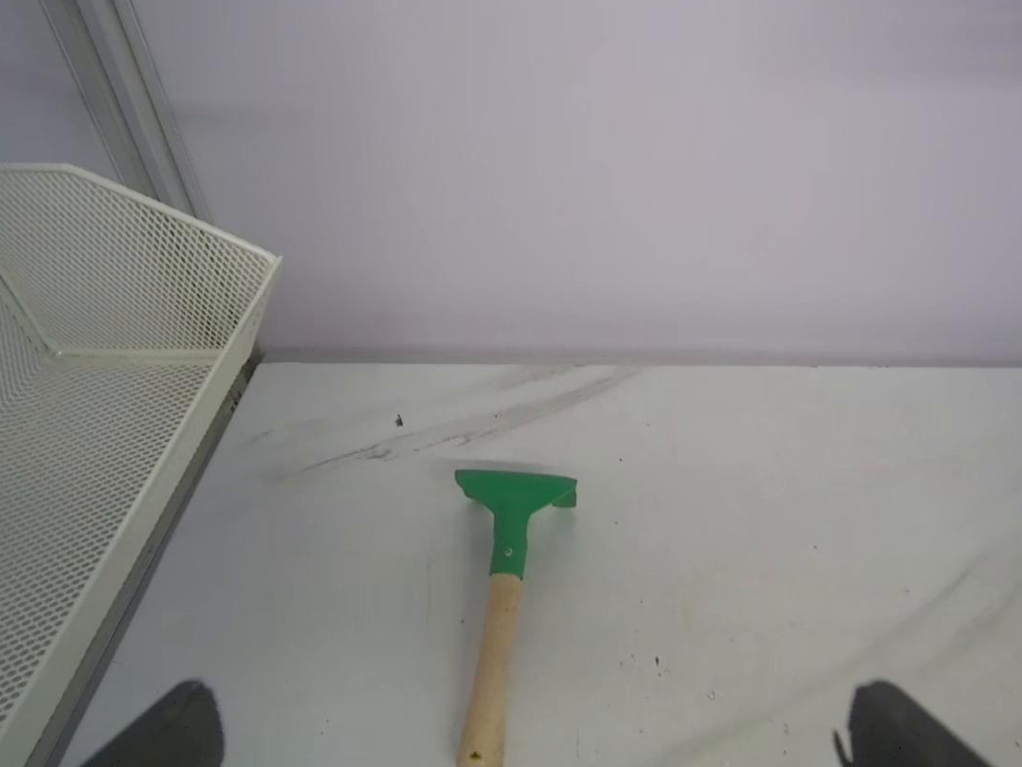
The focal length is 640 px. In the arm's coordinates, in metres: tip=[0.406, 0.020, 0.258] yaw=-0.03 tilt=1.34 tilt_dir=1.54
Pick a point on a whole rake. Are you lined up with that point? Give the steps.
Whole rake: at (502, 584)
Where the gripper would land if it went straight down: below the picture
Gap right in the picture ≈ -0.025 m
Gap up in the picture ≈ 0.146 m
Picture right, in the arm's axes = (cos(yaw), sin(yaw)) = (cos(-0.03), sin(-0.03)) = (1.000, -0.030)
Picture up, in the arm's axes = (-sin(yaw), cos(yaw)) = (0.030, 1.000)
Move = gap right · picture right + gap up · picture up = -0.025 · (1.000, -0.030) + 0.146 · (0.030, 1.000) = (-0.021, 0.147) m
New position = tip + move = (0.406, 0.020) + (-0.021, 0.147) = (0.385, 0.167) m
Distance to move = √((-0.021)² + 0.147²) = 0.148 m
Lined up (within 0.02 m)? 0.148 ≥ 0.02, so no
